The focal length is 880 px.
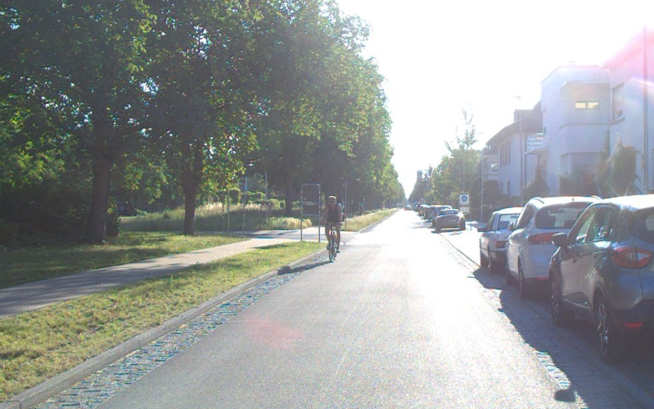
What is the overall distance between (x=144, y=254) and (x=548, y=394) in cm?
1749

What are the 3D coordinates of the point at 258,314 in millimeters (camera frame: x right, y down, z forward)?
(-957, 1447, 12188)

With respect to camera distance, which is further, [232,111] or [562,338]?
[232,111]

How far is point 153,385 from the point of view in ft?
24.6

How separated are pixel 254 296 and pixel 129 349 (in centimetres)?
529

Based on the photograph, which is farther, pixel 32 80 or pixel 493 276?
pixel 32 80

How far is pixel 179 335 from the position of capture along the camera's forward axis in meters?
10.5

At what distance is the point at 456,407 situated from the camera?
6.51 meters

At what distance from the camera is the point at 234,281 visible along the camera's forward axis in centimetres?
1598

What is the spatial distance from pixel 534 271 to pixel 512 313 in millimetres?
1668

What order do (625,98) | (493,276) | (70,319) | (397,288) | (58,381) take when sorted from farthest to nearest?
(625,98) → (493,276) → (397,288) → (70,319) → (58,381)

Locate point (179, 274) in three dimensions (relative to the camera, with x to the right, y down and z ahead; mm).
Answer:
(-2915, 1306, 17405)

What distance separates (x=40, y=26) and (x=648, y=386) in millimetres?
18080

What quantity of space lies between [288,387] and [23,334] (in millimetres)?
3921

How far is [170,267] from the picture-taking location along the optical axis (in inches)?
751

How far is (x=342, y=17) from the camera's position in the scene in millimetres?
32356

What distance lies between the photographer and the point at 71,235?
1003 inches

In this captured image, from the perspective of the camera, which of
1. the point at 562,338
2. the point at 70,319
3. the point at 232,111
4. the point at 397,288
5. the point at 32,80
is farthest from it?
the point at 232,111

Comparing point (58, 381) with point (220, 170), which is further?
point (220, 170)

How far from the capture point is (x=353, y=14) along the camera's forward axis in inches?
1278

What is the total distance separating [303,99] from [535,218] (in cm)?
1968

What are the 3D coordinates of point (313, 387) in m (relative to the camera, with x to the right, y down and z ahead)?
(-0.11, 1.43, 7.21)

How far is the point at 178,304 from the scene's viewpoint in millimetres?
12704
